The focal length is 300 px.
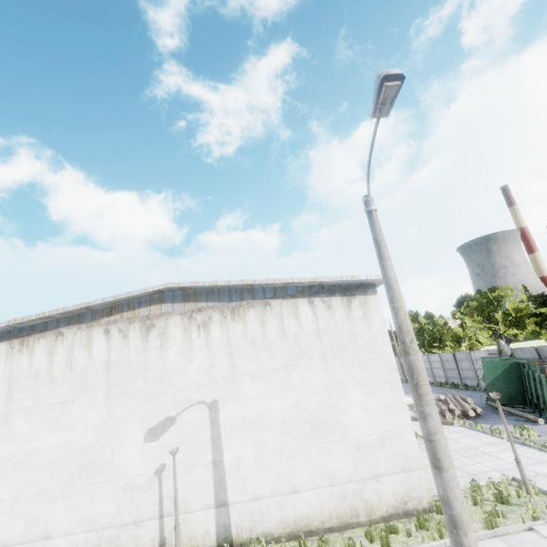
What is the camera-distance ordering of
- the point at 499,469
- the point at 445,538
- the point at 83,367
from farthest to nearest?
the point at 499,469 > the point at 83,367 > the point at 445,538

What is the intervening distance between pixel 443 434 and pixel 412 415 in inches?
784

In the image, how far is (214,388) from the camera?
36.7ft

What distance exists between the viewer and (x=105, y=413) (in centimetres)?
1088

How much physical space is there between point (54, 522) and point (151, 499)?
3097 mm

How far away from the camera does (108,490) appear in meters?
10.2

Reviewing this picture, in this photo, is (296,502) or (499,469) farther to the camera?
(499,469)

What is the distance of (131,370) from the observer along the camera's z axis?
11310 mm

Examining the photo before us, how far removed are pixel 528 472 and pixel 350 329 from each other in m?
8.85

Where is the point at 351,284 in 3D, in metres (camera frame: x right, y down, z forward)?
(3.22, 0.47, 12.47)

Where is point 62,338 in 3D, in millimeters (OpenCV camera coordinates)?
(-8025, 2495, 11601)

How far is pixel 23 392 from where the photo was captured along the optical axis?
36.2 ft

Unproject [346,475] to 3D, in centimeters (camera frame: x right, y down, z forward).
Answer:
(251, 692, 1047)

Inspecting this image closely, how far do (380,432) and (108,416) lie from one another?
9.69 m

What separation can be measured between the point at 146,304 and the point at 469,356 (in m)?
34.2

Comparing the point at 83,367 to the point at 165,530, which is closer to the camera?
the point at 165,530

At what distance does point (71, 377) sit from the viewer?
11.2 meters

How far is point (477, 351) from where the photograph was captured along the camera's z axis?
31363 mm

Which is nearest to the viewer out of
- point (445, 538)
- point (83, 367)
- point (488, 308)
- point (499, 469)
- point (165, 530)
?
point (445, 538)

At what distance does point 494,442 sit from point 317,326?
40.3 feet

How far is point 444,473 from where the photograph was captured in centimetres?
562

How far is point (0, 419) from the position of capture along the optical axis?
35.3ft

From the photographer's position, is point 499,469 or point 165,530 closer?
point 165,530
